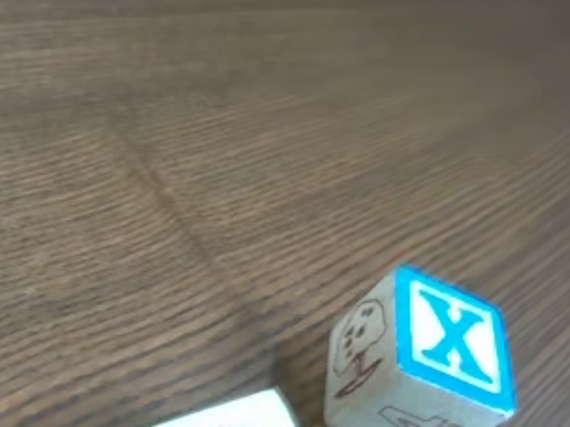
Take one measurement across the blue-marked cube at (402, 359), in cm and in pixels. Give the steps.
Actual size ~ 4.1 cm
Edges: (330, 359), (508, 359)
Size in the image = 508 - 330 = 178 px
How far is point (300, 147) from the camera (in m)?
0.207
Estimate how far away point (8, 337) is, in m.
0.126
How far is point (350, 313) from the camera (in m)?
0.155
